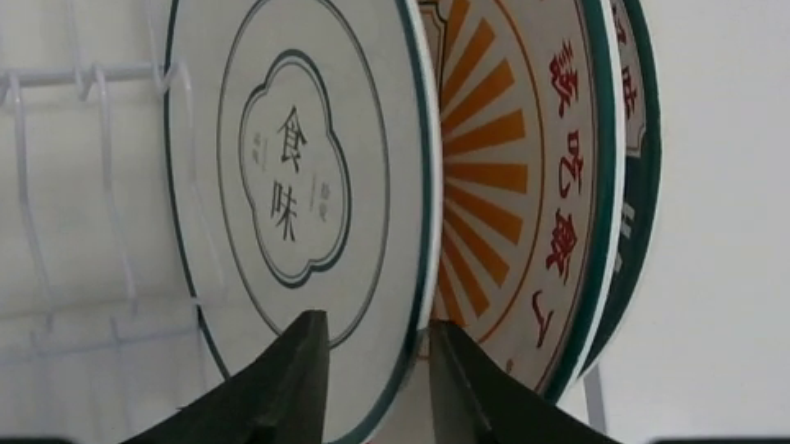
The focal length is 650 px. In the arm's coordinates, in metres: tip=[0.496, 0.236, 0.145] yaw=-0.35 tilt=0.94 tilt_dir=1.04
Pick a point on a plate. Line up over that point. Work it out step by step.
Plate: pixel (295, 20)
Spot straight below the gripper: (373, 334)
Offset right in the image: about -0.015 m
Offset up in the image: about 0.083 m
Image right, in the arm's axes = (cos(yaw), sin(yaw)) = (cos(-0.35), sin(-0.35)) = (0.939, -0.343)
Image up, in the arm's axes = (-sin(yaw), cos(yaw)) = (0.343, 0.939)
Move = offset right * image right + offset up * image up = -0.015 * (0.939, -0.343) + 0.083 * (0.343, 0.939) = (0.014, 0.083) m
Target = tip + move = (0.496, 0.236) + (0.014, 0.083) = (0.510, 0.319) m
Distance to move = sqrt(0.014^2 + 0.083^2) = 0.084 m
Lined up before moving (within 0.02 m)? 0.084 >= 0.02, so no
